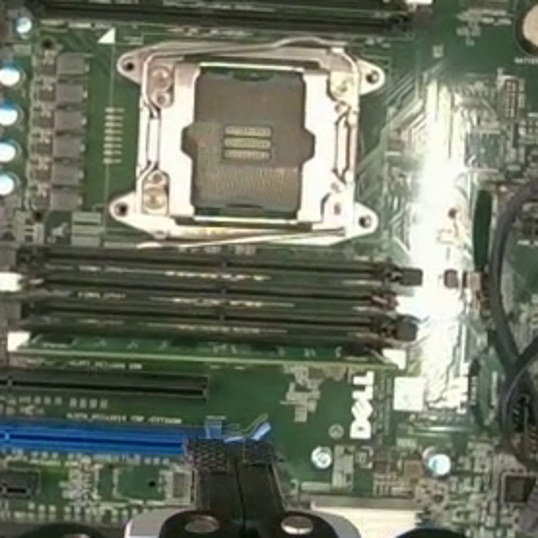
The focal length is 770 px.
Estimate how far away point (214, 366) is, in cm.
29.8
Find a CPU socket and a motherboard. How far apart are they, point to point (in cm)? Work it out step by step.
CPU socket: at (245, 160), depth ≈ 29.5 cm
Motherboard: at (171, 169), depth ≈ 29.1 cm
Offset in the image plane ≈ 2.8 cm
Depth offset = 29.5 - 29.1 = 0.4 cm
Distance = sqrt(offset in the image plane^2 + depth offset^2) = sqrt(2.8^2 + 0.4^2) = 2.8 cm
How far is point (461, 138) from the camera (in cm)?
29.8
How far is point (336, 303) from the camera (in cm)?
29.5
